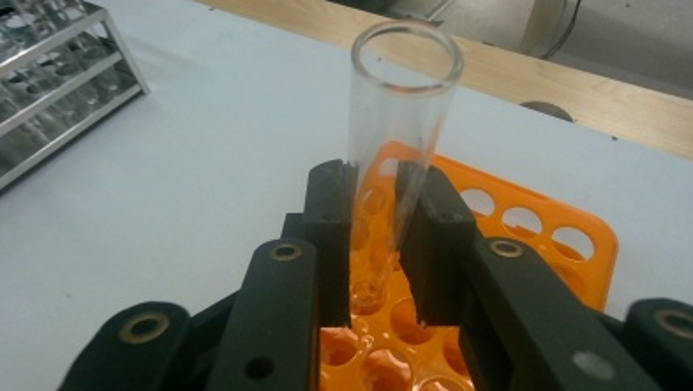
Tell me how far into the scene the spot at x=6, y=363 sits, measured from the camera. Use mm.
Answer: 195
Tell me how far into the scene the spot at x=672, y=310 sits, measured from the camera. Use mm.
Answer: 62
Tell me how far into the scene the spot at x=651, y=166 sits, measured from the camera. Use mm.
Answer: 254
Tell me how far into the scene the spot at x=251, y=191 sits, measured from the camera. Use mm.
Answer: 258
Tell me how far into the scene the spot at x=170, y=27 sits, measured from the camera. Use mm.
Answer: 394
